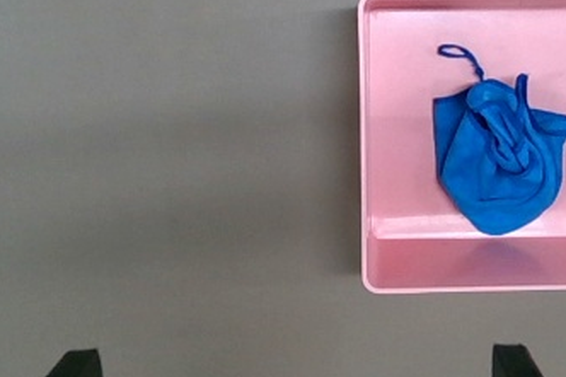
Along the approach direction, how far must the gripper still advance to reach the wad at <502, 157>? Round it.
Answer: 40 centimeters
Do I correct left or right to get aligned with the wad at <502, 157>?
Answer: right
